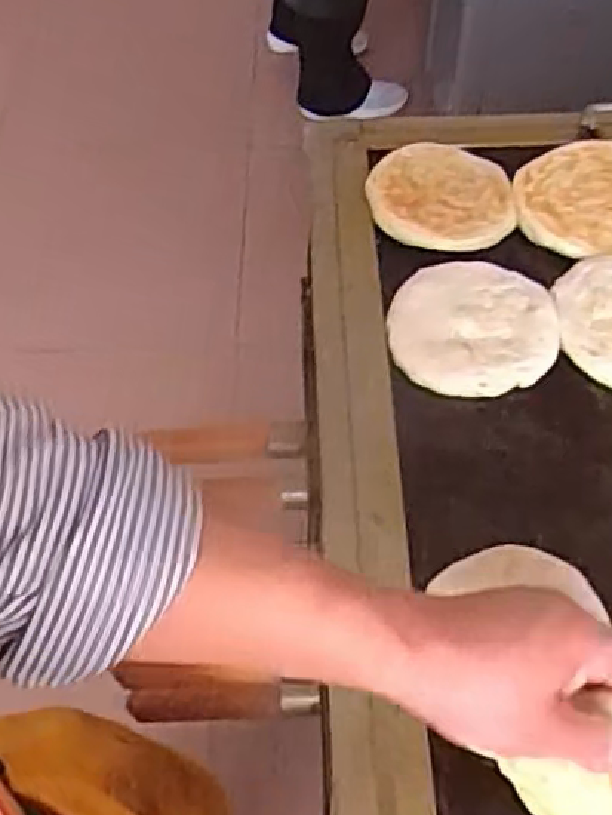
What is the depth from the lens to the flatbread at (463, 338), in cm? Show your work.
Edge pixels: (385, 328), (559, 328)
Actual span parallel to the image plane ≈ 13.5 cm
Span in the image = 559 - 385 = 174 px
Focal length ≈ 930 px
Depth = focal length · actual span / span in the image = 930 · 13.5 / 174 = 72.2 cm
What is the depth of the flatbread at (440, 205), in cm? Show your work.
Edge pixels: (366, 198), (513, 198)
Actual span parallel to the image plane ≈ 12.5 cm
Span in the image = 513 - 366 = 147 px
Depth = focal length · actual span / span in the image = 930 · 12.5 / 147 = 79.1 cm
